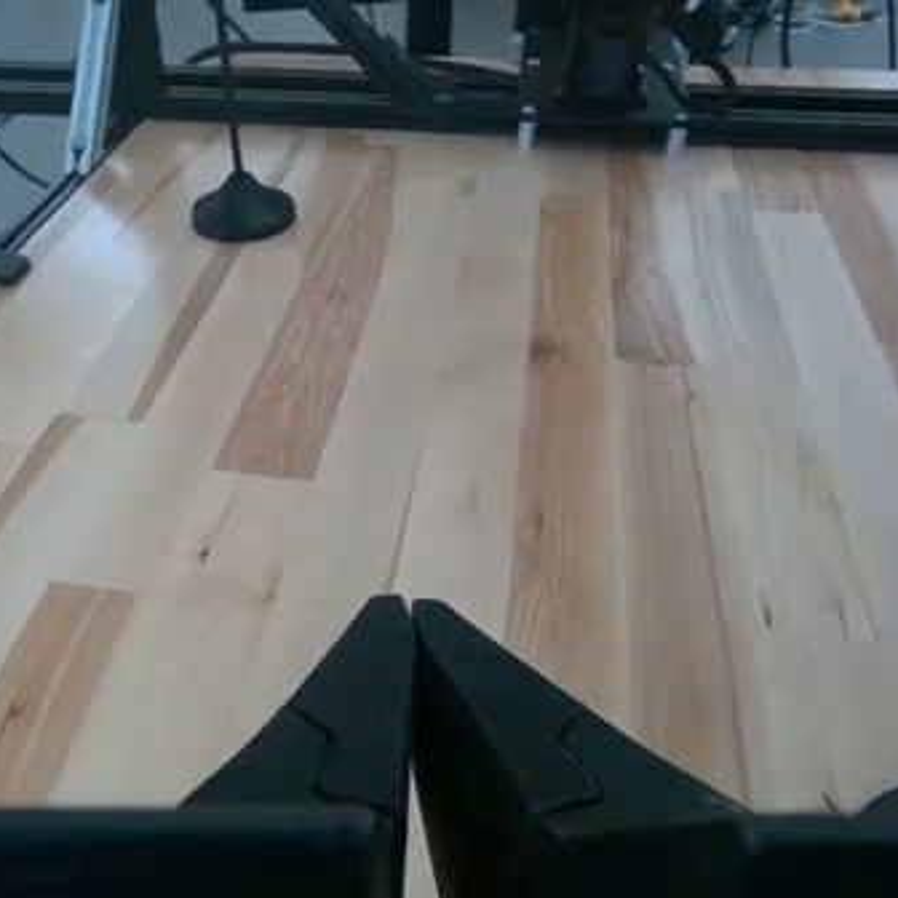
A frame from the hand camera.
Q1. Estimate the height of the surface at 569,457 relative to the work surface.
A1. The surface at 569,457 is 0.0 cm above the work surface.

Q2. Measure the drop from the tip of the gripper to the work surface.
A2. To bring its tips level with the work surface, the hand must descend 16.4 cm.

